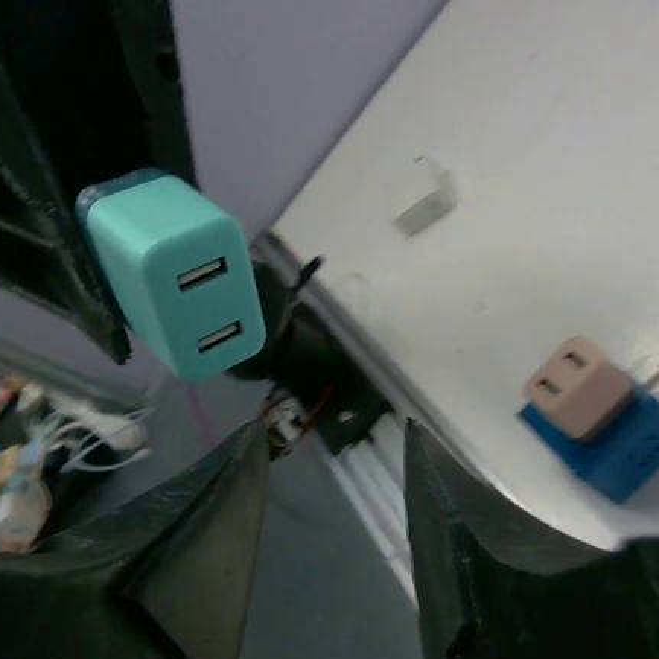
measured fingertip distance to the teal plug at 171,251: 5.8 centimeters
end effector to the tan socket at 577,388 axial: 9.0 centimeters
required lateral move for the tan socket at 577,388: Right
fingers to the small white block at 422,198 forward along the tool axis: 39.5 centimeters
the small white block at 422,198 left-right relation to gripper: Right
